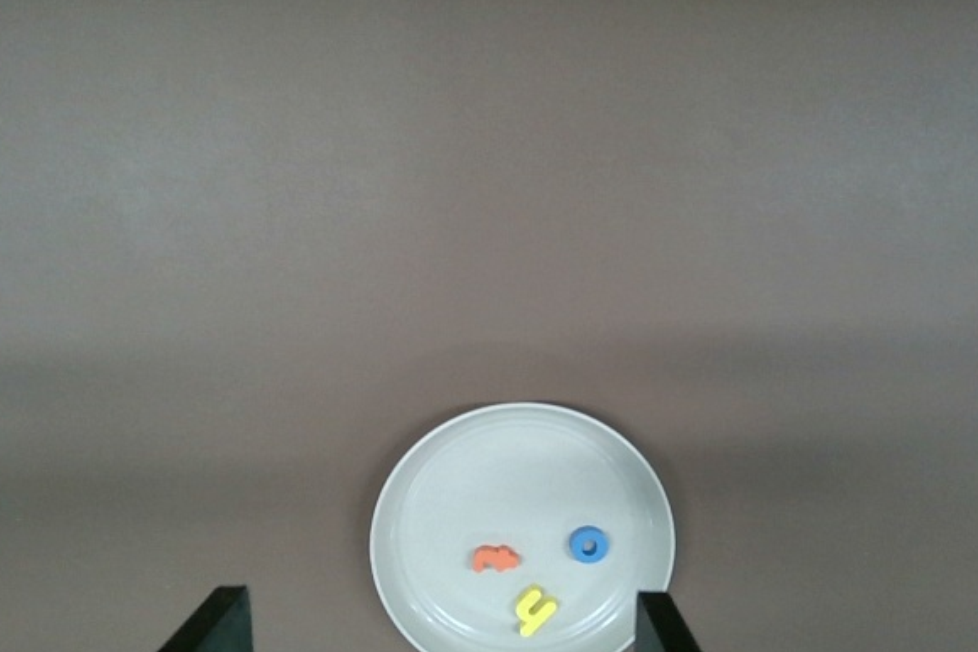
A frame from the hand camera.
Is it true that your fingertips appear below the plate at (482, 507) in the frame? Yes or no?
Yes
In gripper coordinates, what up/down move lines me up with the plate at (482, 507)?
Down: 6.6 centimeters
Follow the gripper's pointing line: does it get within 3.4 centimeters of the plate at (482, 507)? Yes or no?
No
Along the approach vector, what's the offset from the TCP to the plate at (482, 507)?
27.0 centimeters
